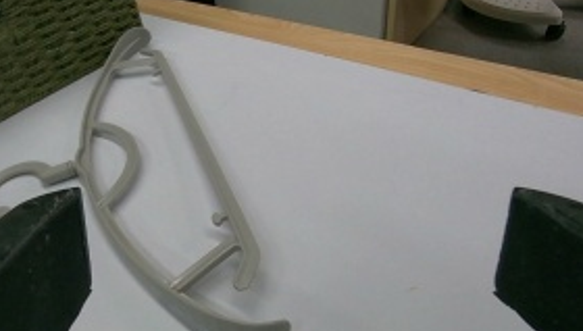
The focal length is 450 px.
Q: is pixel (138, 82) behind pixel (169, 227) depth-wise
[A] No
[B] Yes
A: [B]
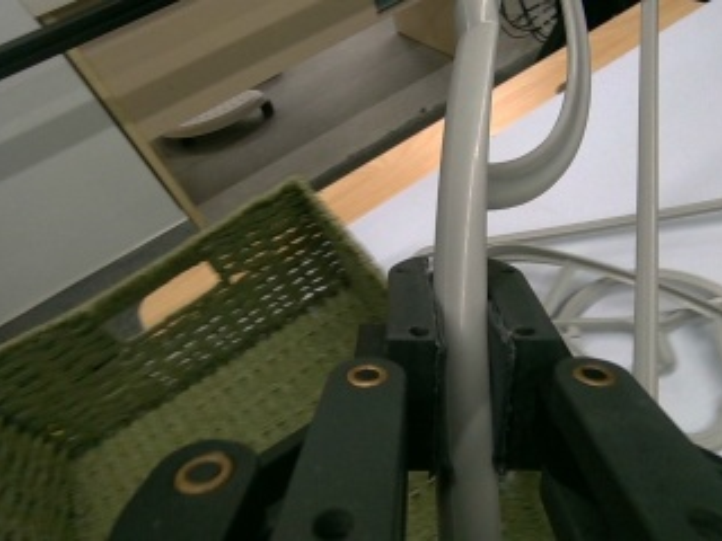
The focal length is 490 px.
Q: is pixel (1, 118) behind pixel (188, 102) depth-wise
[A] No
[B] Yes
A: [A]
